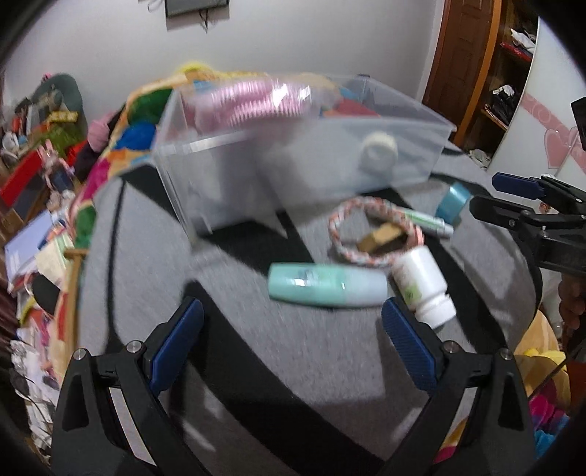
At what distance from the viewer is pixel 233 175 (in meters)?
0.130

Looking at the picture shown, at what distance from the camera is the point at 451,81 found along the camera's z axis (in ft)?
4.363

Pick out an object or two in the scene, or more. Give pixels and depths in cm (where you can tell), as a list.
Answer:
- white roll (379, 150): 15.8 cm
- white bottle (421, 282): 11.4 cm
- clear plastic bin (403, 121)
- braided ring (373, 230)
- wooden shelf (505, 73)
- green-white tube (428, 221): 15.9 cm

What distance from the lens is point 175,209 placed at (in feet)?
0.420

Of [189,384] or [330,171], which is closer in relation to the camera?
[189,384]

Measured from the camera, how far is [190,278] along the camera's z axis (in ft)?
0.442

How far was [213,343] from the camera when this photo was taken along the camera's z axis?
0.112 m

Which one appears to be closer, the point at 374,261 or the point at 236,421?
the point at 236,421

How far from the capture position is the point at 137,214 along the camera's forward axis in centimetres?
16.5

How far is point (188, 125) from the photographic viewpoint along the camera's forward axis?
215mm

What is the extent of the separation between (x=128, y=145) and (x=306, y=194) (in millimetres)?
556

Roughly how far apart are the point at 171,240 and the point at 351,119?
152 mm

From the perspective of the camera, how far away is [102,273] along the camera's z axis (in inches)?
5.02

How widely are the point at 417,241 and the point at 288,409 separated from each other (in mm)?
129

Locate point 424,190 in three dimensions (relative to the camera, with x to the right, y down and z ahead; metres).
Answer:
(0.137, -0.049, 0.205)

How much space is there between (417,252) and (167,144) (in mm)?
156

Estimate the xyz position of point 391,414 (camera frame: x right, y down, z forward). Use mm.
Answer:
(55, 99, 87)

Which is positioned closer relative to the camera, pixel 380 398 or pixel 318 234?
pixel 380 398
